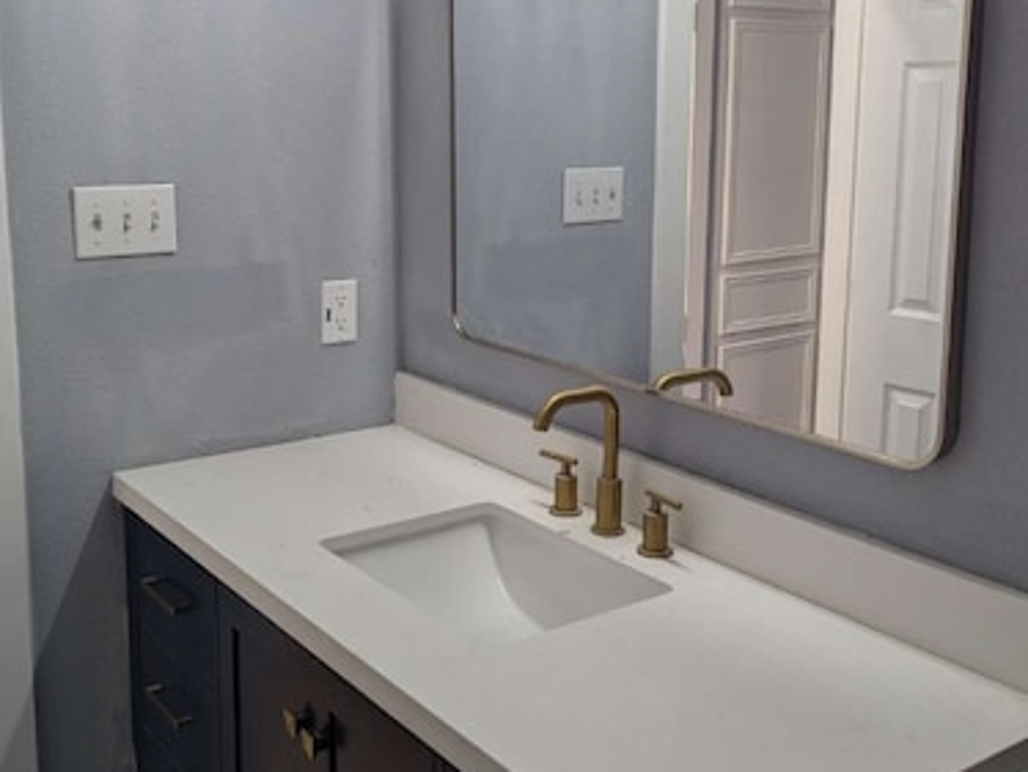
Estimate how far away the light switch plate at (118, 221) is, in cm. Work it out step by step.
Endpoints: (72, 221), (177, 221)
True size ≈ 16.3 cm
Apparent size = 177 − 72 = 105 px
Focal length ≈ 1270 px
Distance from the camera = focal length × true size / apparent size = 1270 × 16.3 / 105 = 197.2 cm
